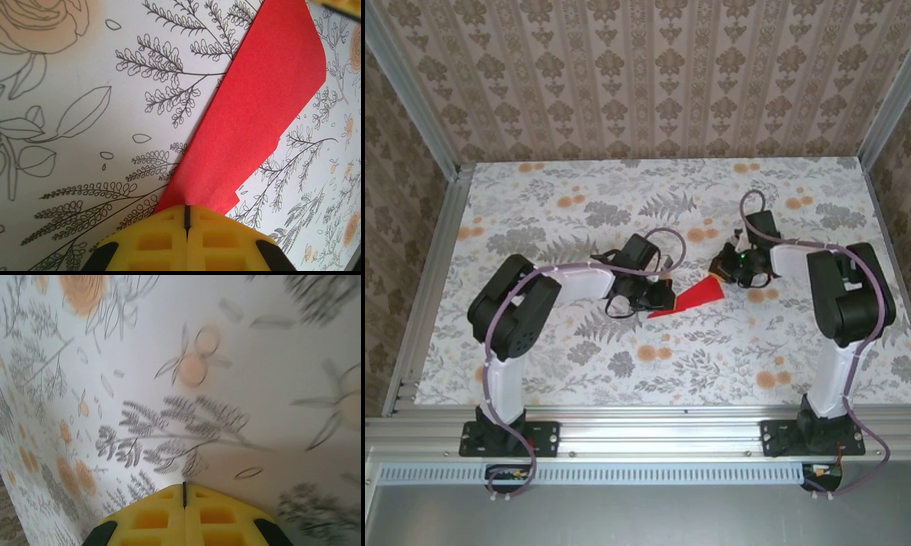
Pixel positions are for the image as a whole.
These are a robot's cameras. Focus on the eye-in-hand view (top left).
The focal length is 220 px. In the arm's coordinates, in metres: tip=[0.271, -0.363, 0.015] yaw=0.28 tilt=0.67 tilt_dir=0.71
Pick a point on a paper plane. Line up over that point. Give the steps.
Paper plane: pixel (259, 107)
Where the gripper would land: (183, 213)
Gap right in the picture ≈ 0.048 m
Gap up in the picture ≈ 0.043 m
Picture right, in the arm's axes = (cos(yaw), sin(yaw)) = (cos(0.28), sin(0.28)) = (0.961, 0.276)
Picture up, in the arm's axes = (-sin(yaw), cos(yaw)) = (-0.276, 0.961)
Move = gap right * picture right + gap up * picture up = 0.048 * (0.961, 0.276) + 0.043 * (-0.276, 0.961) = (0.034, 0.055) m
Goal = tip + move = (0.271, -0.363) + (0.034, 0.055) = (0.305, -0.308) m
Length of the move = sqrt(0.034^2 + 0.055^2) = 0.065 m
Lined up before moving (within 0.02 m)? 0.065 >= 0.02, so no
